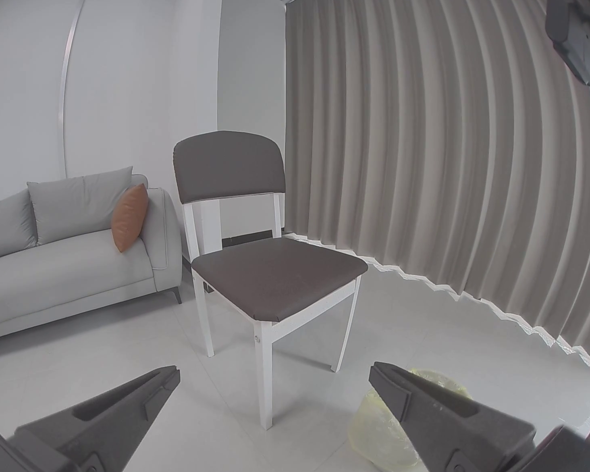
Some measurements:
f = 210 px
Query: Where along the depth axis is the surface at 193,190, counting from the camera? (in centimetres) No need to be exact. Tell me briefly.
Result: Roughly 54 cm.
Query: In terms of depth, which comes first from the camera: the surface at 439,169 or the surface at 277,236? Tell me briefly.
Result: Should be the surface at 277,236.
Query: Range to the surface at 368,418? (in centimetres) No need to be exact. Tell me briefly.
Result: Approximately 32 cm.
